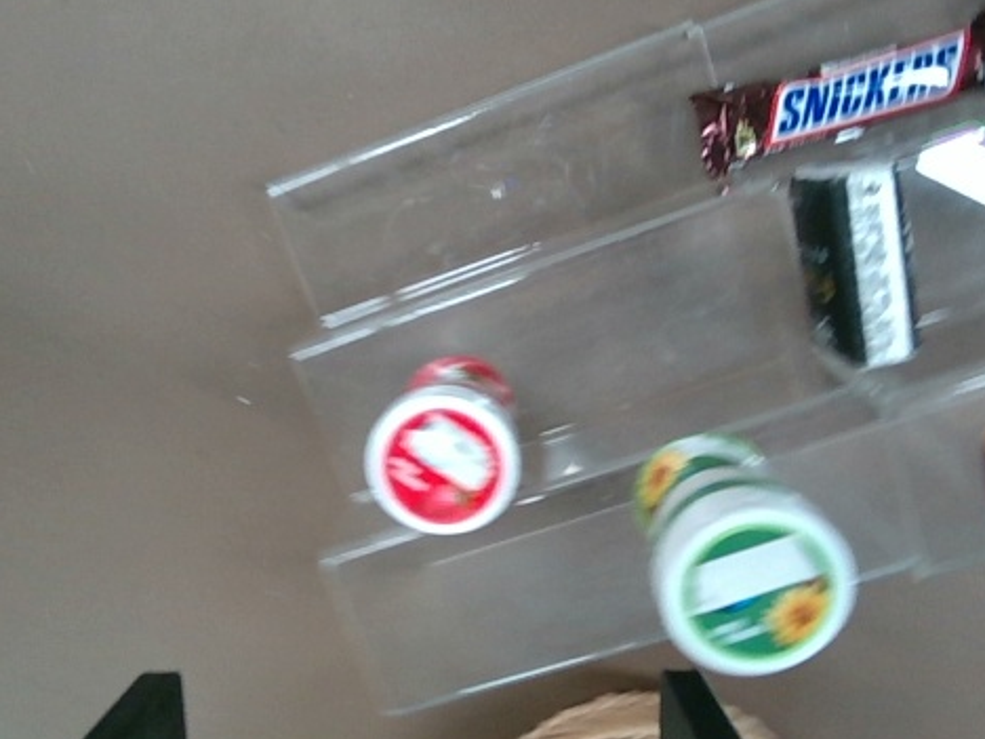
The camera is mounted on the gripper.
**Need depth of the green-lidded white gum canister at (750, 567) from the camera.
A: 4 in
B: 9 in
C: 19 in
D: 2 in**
B: 9 in

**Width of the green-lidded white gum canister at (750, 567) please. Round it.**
2 in

